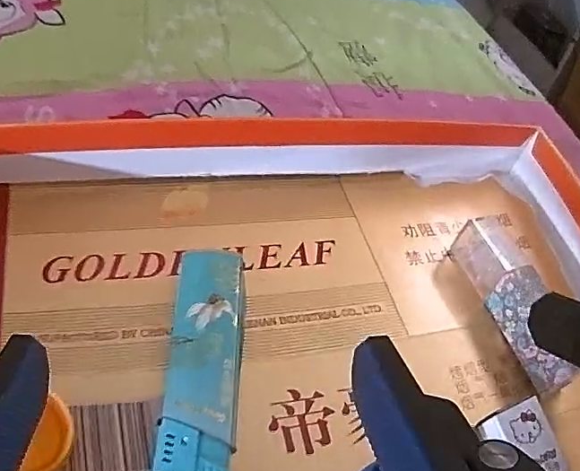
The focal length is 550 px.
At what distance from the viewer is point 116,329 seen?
178 millimetres

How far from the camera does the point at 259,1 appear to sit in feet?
1.172

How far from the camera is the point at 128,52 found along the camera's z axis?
28.6 centimetres

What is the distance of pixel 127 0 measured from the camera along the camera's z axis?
32.3 centimetres

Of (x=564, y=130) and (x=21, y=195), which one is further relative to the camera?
(x=564, y=130)

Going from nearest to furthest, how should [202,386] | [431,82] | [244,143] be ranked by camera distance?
[202,386], [244,143], [431,82]

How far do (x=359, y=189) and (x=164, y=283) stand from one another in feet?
0.338

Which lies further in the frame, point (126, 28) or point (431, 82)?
point (431, 82)

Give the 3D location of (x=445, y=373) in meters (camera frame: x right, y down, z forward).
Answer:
(0.060, 0.052, 0.200)

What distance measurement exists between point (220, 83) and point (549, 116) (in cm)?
23.6

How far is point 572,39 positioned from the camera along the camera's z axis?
133.8 centimetres

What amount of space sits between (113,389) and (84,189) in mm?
89

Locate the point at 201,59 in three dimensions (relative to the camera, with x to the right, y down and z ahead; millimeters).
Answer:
(-48, -98, 295)

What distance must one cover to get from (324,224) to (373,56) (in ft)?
0.527

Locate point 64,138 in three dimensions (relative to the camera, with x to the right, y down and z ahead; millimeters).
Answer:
(-86, -37, 196)

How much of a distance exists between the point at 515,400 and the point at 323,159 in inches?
5.17

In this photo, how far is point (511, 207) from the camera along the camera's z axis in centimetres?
27.0

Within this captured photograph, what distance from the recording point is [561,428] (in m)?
0.197

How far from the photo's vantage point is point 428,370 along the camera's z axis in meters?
0.199

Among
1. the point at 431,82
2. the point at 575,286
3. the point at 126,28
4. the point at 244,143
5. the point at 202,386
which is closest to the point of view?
the point at 202,386

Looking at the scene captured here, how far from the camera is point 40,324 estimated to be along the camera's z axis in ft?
0.564

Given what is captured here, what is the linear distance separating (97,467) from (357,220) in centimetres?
14.7

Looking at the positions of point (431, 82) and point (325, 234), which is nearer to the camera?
point (325, 234)
